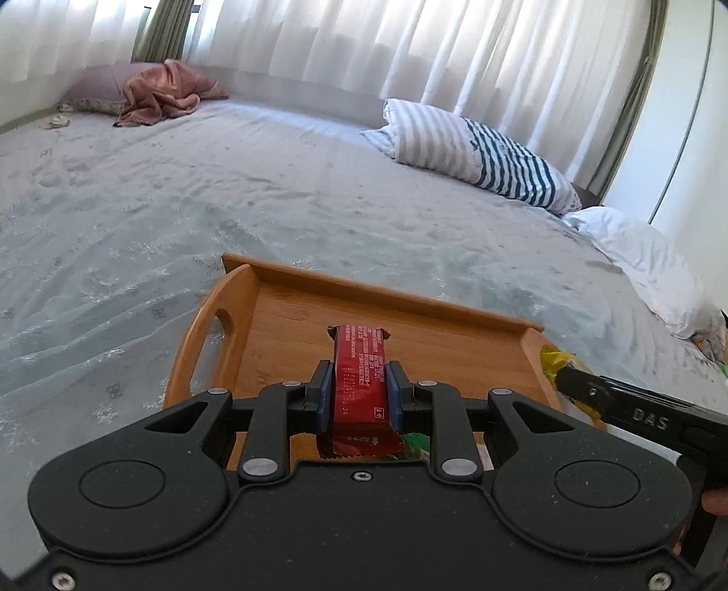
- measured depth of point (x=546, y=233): 37 in.
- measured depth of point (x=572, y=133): 56 in.
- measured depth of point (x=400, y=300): 13 in.
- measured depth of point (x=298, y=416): 4 in.
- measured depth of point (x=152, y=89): 29 in.
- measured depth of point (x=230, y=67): 49 in.
